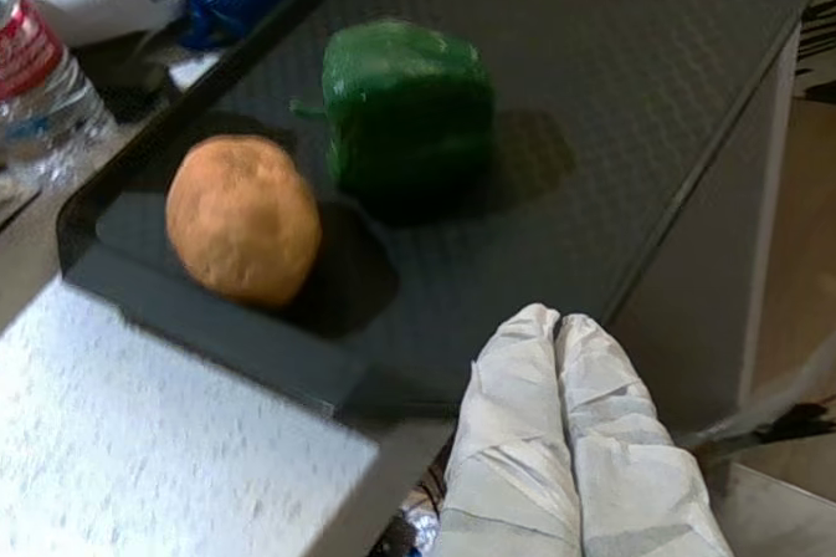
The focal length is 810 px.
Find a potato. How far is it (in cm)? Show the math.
Pixel: (241, 203)
Endpoints: (169, 189), (318, 245)
Size in the image = sqrt((318 - 169)^2 + (245 - 189)^2) = 159 px
Physical size ≈ 6.6 cm
Depth = focal length * physical size / size in the image = 810 * 6.6 / 159 = 33.6 cm
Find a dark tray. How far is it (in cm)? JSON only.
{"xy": [627, 23], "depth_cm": 43.8}
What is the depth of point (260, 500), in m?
0.313
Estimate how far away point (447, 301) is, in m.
0.350
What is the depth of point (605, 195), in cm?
36.5
